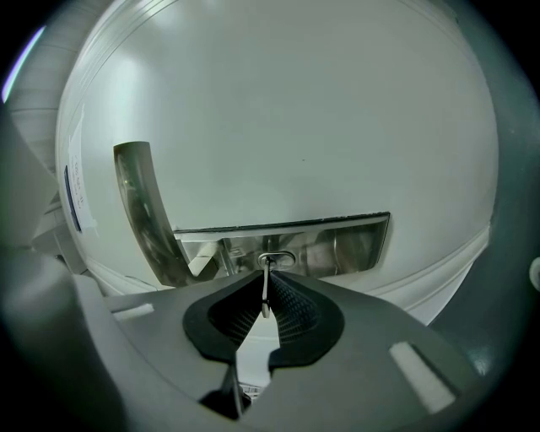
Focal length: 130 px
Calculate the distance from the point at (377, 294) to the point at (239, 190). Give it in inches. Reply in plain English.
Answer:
The vector from the point at (377, 294) to the point at (239, 190) has a length of 10.6 in.
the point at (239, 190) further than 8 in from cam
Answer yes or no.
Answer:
no
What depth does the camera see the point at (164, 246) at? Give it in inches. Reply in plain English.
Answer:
Seen from the camera, the point at (164, 246) lies at a depth of 3.0 in.
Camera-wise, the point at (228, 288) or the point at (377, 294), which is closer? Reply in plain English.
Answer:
The nearer to the camera, of the point at (228, 288) and the point at (377, 294), is the point at (228, 288).
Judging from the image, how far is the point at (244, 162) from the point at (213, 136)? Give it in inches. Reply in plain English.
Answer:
Between the point at (244, 162) and the point at (213, 136), the distance is 1.5 in.
